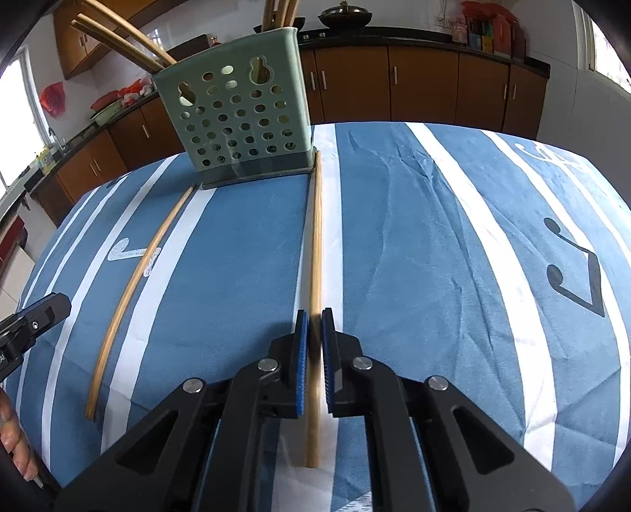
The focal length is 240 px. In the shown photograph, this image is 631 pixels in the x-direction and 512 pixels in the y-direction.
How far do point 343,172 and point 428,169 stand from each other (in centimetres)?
8.7

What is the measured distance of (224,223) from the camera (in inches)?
7.82

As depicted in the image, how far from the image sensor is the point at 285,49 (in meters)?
0.13

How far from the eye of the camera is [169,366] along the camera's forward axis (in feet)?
0.40

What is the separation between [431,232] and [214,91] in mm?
210

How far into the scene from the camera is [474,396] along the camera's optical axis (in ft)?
0.29

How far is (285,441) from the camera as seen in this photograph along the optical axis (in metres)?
0.09

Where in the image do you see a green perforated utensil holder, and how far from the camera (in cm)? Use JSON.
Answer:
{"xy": [240, 117], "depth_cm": 18.4}

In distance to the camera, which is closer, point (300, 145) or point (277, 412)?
point (277, 412)

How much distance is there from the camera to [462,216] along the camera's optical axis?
16.7cm

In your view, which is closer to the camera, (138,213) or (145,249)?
(145,249)

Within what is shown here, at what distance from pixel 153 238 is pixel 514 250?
0.32 m

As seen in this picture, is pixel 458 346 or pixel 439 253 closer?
pixel 458 346

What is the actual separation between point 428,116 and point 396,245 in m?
1.40

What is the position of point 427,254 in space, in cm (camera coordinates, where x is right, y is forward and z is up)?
(7.4, 14.9, 0.1)

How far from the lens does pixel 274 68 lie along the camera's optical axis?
148mm

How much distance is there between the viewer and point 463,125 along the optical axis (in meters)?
1.13

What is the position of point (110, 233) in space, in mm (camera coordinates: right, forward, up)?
(-265, 232, 29)
